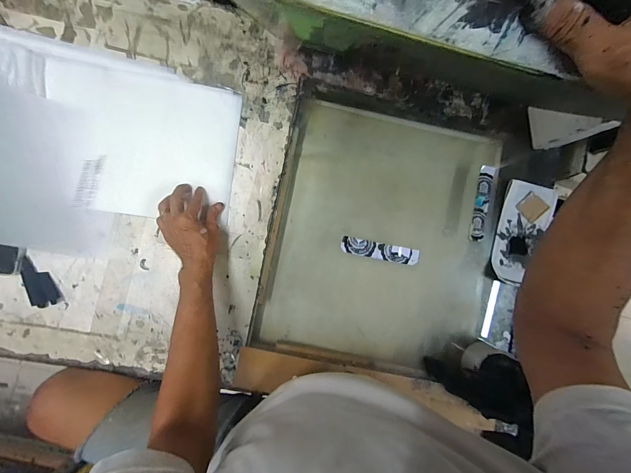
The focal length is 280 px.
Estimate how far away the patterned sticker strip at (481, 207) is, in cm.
58.9
